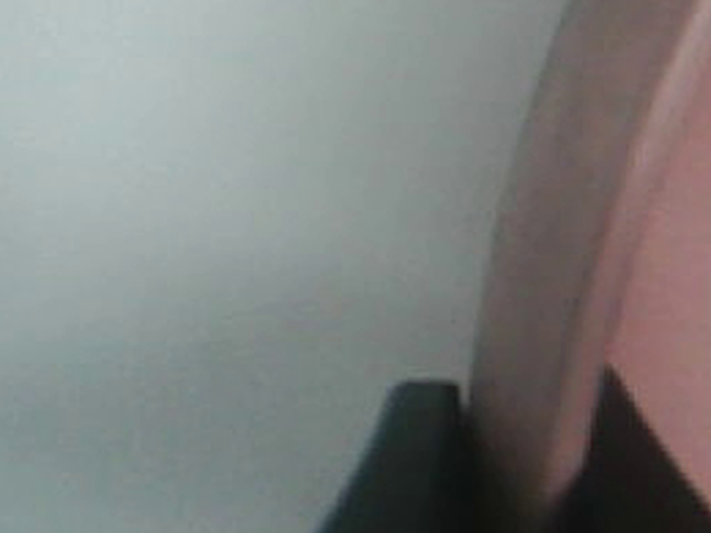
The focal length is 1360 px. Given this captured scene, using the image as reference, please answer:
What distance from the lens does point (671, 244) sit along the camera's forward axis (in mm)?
120

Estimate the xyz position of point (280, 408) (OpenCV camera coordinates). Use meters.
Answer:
(-0.012, 0.023, 0.227)

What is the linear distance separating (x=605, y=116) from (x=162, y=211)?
0.13 metres

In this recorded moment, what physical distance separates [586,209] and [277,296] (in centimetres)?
13.4

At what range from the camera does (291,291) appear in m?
0.22

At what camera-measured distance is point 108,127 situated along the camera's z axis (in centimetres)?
20.2

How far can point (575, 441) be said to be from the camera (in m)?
0.09

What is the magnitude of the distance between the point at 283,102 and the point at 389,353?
0.158 ft

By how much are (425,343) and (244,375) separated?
0.03m

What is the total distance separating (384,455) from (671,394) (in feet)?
0.12

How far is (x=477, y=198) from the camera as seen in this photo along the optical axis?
0.764 ft

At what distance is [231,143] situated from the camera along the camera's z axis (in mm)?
211

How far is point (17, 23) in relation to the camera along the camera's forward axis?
193 millimetres

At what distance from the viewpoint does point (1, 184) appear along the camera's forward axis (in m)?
0.20

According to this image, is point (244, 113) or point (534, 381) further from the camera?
point (244, 113)

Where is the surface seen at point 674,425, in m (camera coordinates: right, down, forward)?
(0.030, 0.015, 0.127)

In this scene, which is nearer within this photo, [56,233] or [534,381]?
[534,381]

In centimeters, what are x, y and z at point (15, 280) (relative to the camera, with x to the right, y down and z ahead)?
(-4.8, 0.2, 20.2)

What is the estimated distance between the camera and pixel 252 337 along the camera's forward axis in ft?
0.73
